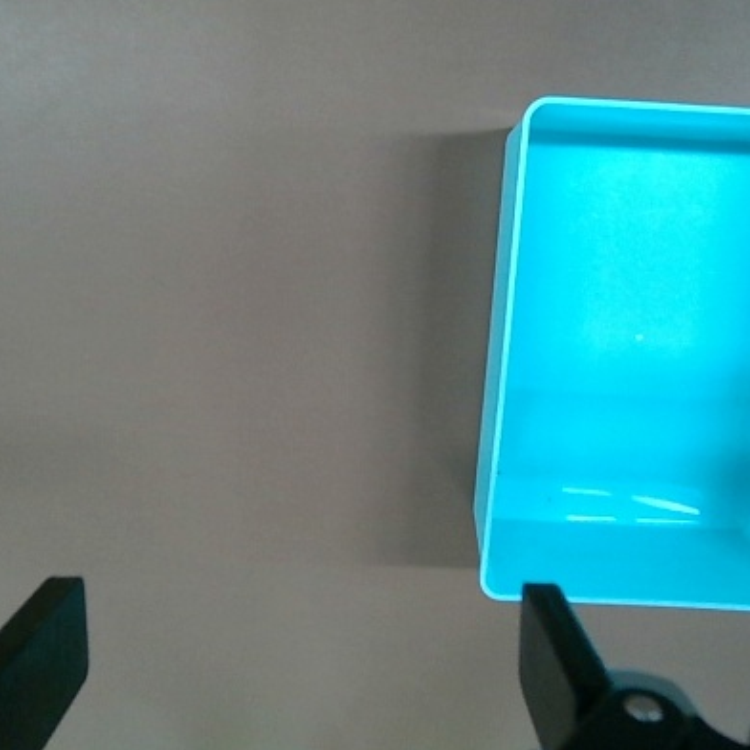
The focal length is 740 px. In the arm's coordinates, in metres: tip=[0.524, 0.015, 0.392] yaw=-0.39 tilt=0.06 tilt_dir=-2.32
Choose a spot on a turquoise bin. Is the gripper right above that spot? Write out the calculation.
Turquoise bin: at (701, 276)
Going straight down, the gripper lands at: (348, 330)
Gap right in the picture ~ 0.239 m
Gap up in the picture ~ 0.032 m
Picture right, in the arm's axes = (cos(yaw), sin(yaw)) = (cos(-0.39), sin(-0.39)) = (0.925, -0.380)
Picture up, in the arm's axes = (-sin(yaw), cos(yaw)) = (0.380, 0.925)
Move = gap right * picture right + gap up * picture up = 0.239 * (0.925, -0.380) + 0.032 * (0.380, 0.925) = (0.233, -0.061) m
Target = tip + move = (0.524, 0.015) + (0.233, -0.061) = (0.757, -0.046) m
Distance to move = sqrt(0.233**2 + (-0.061)**2) = 0.241 m
Lined up (within 0.02 m)? 0.241 >= 0.02, so no
